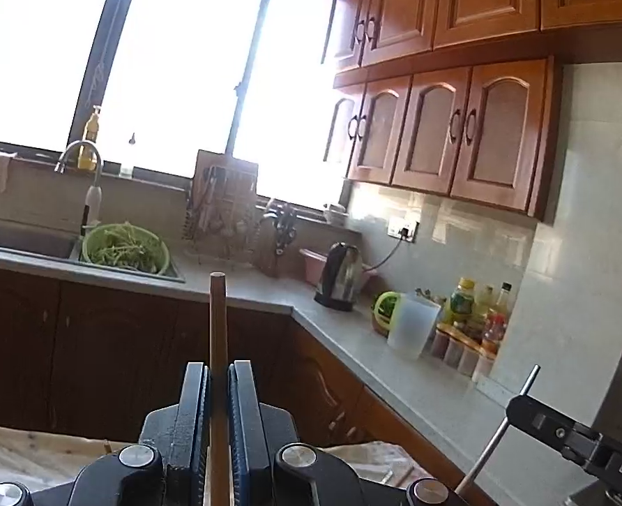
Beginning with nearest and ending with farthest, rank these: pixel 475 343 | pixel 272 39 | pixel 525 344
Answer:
pixel 525 344 → pixel 475 343 → pixel 272 39

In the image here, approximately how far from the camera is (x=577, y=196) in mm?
893

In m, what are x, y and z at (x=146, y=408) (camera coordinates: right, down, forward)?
(-0.505, 0.499, 1.232)

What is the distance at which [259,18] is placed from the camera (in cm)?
184.2

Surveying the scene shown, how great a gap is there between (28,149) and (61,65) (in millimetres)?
403

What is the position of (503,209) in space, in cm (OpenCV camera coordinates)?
(50.7, -11.3, 104.3)

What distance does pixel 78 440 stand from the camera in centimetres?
46.1

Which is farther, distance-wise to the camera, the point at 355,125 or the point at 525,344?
the point at 355,125

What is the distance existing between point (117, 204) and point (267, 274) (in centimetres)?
65.6

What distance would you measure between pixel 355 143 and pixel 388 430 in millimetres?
1166

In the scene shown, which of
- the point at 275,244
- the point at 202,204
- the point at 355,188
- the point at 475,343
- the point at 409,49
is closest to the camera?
the point at 475,343

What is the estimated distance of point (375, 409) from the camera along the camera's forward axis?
0.925 m

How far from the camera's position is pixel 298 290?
160.5cm

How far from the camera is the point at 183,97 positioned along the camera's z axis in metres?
1.775

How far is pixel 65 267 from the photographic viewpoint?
1048 mm

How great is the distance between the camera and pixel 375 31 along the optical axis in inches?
57.50

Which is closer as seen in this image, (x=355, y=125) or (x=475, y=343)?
(x=475, y=343)

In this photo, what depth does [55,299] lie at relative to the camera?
1.039m

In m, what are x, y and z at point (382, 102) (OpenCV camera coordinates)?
(0.296, -0.575, 1.591)

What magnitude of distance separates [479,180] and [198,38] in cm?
138.4

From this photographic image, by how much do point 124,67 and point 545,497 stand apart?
2.019m

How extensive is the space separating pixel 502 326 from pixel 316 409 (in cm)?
59.1

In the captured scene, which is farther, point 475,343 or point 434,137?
point 434,137
